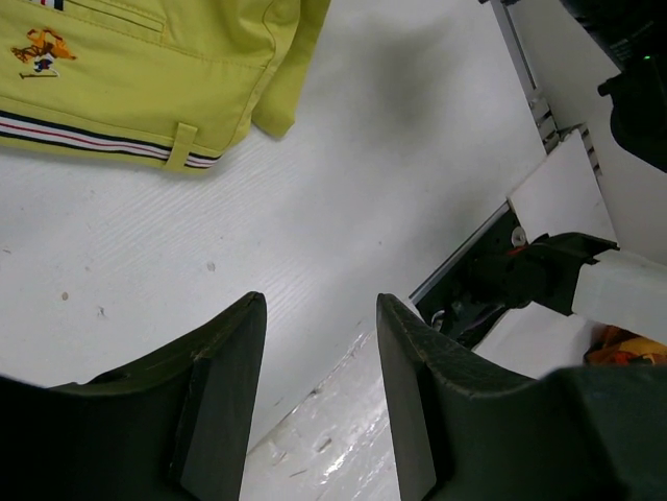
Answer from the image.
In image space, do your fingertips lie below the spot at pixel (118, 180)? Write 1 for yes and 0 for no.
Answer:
1.
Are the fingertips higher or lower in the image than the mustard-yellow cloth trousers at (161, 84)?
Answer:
The fingertips are lower in the image.
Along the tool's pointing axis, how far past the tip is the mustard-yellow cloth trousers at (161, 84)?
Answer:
That'd be 0.18 m.
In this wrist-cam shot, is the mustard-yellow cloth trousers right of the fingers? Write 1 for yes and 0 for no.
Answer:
0
